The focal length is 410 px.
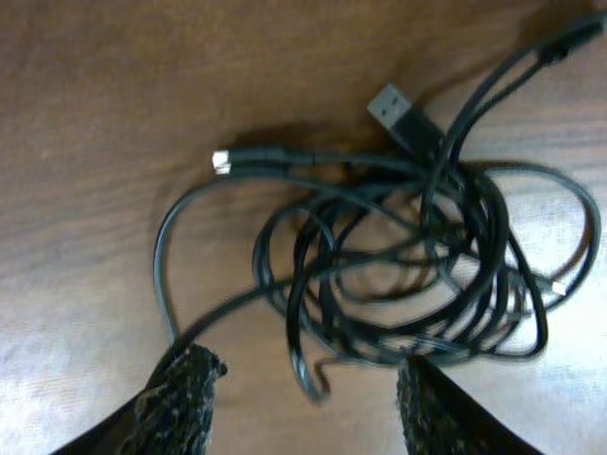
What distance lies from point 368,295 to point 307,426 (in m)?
0.081

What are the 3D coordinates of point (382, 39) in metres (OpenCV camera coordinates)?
(0.031, -0.073, 0.159)

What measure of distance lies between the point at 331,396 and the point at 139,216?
0.129m

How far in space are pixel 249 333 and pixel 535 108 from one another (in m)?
0.162

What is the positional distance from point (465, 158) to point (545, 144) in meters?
0.037

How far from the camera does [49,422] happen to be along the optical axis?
7.98 inches

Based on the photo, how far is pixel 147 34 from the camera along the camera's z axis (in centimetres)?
15.3

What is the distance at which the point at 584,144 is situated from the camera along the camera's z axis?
17.7 centimetres

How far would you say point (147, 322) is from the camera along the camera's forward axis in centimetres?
18.9

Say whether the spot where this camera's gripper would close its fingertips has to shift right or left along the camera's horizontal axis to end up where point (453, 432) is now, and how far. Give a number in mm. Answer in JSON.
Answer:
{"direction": "right", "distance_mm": 23}

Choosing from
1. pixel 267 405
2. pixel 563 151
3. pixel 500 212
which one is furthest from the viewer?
pixel 267 405

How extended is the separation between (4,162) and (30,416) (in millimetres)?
124

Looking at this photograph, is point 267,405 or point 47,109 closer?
point 47,109

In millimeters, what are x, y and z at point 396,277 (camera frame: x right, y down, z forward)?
(44, 23, 191)

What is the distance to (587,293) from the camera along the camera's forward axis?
0.202m

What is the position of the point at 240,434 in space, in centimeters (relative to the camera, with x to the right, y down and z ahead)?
(-3.2, 10.8, 21.3)

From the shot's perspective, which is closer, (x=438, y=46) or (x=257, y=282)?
(x=438, y=46)

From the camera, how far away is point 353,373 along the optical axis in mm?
207

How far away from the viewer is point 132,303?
0.610 feet

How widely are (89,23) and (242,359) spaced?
6.07 inches

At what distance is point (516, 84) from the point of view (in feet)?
0.543

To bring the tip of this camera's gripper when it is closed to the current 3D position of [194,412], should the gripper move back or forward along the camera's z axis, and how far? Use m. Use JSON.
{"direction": "back", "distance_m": 0.018}

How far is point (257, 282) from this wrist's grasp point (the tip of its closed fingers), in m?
0.091

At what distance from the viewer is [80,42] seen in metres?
0.152

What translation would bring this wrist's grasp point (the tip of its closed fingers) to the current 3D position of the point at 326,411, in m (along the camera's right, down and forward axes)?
(0.010, 0.062, 0.118)

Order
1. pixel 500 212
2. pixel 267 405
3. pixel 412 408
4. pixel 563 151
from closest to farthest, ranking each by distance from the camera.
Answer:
pixel 412 408, pixel 500 212, pixel 563 151, pixel 267 405
